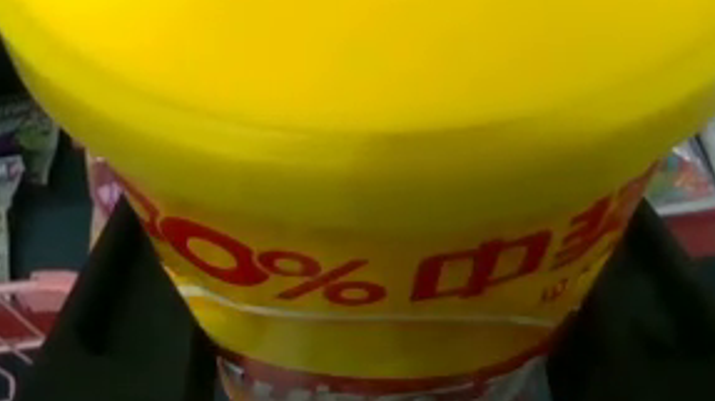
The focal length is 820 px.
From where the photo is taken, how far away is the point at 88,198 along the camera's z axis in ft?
2.543

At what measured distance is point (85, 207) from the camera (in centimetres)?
76.9

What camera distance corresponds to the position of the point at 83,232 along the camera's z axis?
0.752 meters

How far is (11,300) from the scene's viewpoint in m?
0.491

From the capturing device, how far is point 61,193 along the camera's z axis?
77.8cm

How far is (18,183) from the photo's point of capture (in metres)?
0.763

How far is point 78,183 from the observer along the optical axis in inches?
30.85
